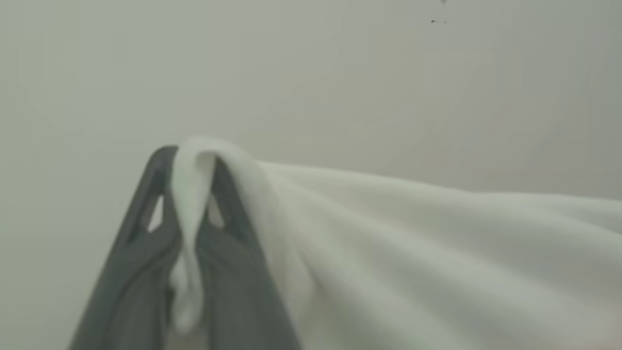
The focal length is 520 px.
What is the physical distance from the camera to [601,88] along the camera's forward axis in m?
0.478

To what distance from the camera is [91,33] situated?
37.7 cm

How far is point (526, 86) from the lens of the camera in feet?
1.434

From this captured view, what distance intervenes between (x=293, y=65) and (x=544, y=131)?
188 millimetres

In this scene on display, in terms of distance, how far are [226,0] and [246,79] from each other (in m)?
0.065

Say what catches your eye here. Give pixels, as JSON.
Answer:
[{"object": "garment", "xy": [490, 309]}]

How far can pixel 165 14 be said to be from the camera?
386 mm

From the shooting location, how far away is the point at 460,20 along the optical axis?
1.339 ft

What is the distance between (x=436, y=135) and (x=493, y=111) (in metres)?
0.061

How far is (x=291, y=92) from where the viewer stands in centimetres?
43.1

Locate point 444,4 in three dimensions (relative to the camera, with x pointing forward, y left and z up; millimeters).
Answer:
(415, -101, 131)

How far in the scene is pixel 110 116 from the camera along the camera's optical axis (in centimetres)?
41.2

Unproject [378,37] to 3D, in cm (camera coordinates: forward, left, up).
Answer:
(42.1, -5.2, 10.9)

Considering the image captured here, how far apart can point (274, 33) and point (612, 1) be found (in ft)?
1.006

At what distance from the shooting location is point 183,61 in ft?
1.319
